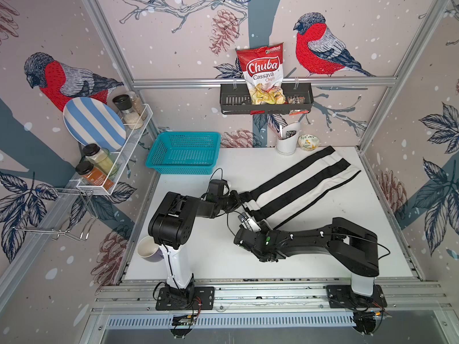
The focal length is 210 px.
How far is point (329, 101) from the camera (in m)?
1.077
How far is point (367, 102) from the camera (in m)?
1.081
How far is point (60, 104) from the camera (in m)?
0.635
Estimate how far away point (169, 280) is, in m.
0.625
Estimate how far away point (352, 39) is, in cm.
85.0
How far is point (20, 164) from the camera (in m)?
0.531
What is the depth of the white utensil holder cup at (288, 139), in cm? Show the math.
True span ≈ 18.4 cm
Opposite edges: (284, 155), (291, 123)
Span in pixels = √((291 − 284)² + (155 − 123)²) = 33 px
Distance from the camera = focal length × true span ÷ span in pixels = 210 × 18.4 ÷ 33 = 117.1 cm
